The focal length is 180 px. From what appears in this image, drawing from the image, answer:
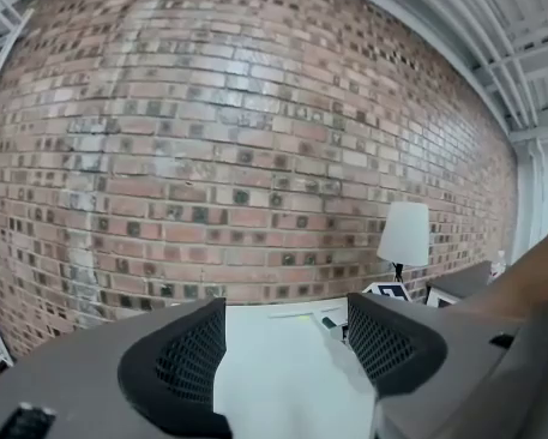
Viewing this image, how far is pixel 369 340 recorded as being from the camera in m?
0.069

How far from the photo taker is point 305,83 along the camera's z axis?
53.6 centimetres

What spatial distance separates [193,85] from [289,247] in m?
0.604

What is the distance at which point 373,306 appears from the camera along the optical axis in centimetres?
7.0

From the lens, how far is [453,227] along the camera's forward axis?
2.784 feet

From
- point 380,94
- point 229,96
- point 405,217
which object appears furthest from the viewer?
point 380,94

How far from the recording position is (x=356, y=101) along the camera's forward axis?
1.935 ft

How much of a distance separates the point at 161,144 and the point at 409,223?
0.757 m

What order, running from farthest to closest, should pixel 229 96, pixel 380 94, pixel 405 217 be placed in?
pixel 380 94
pixel 229 96
pixel 405 217

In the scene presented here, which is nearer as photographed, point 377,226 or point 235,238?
point 235,238

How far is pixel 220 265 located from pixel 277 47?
2.564 feet

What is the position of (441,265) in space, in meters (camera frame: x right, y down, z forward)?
(1.036, 0.307, 0.850)

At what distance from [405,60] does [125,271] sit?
1.589 m

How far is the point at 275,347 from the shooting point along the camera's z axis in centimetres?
40.2

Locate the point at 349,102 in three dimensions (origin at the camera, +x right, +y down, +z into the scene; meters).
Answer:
(0.287, -0.453, 0.582)

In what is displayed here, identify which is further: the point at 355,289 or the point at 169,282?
the point at 355,289

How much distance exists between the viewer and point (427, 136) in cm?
70.8

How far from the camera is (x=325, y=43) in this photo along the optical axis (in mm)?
532

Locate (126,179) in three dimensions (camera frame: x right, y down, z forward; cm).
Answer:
(-43.7, -11.2, 45.2)

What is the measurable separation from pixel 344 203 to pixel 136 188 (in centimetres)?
68.1

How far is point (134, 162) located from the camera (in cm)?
45.2

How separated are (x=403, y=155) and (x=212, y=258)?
88.2 cm

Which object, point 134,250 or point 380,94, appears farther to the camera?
point 380,94
